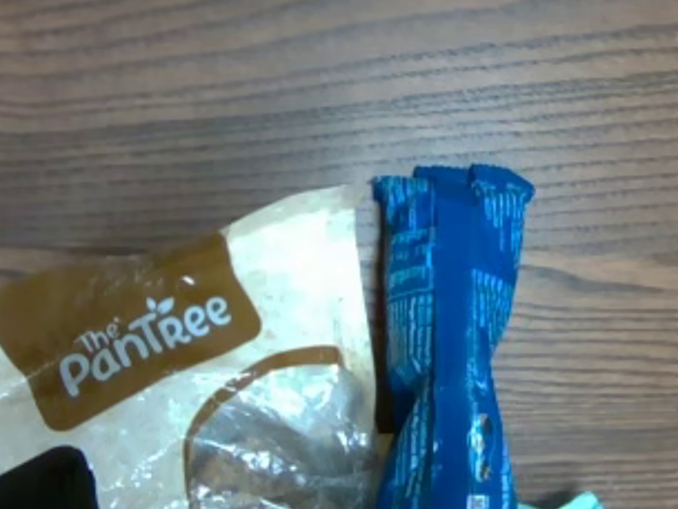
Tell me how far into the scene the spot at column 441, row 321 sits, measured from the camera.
23.5 cm
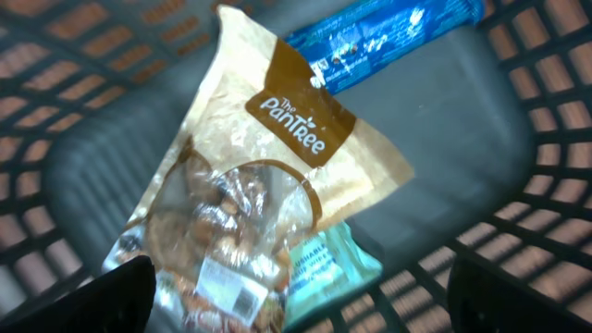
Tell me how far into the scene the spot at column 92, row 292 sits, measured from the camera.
7.0 cm
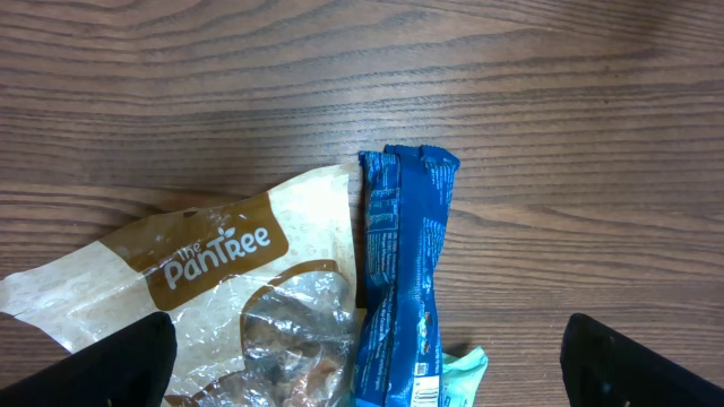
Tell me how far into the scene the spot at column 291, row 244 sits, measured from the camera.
19.4 cm
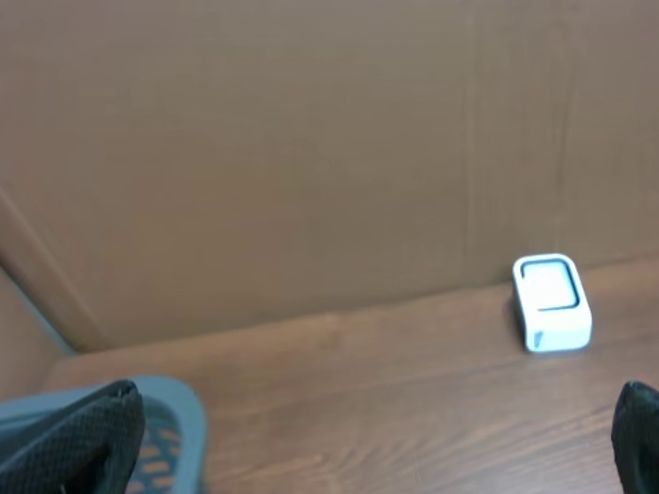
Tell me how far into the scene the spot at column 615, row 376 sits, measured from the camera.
56.6 cm
